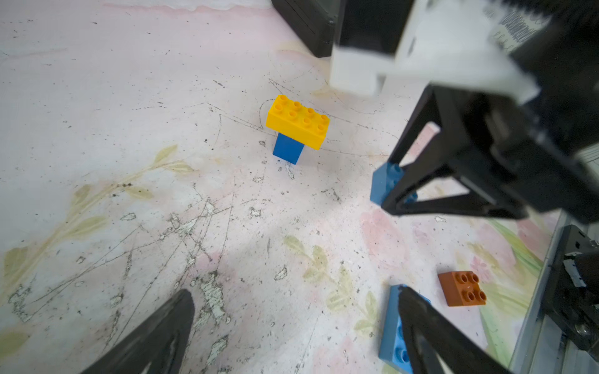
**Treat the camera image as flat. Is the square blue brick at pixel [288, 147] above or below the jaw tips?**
In the camera image, the square blue brick at pixel [288, 147] is above the jaw tips.

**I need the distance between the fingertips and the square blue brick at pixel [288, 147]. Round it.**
The square blue brick at pixel [288, 147] is 7 in away.

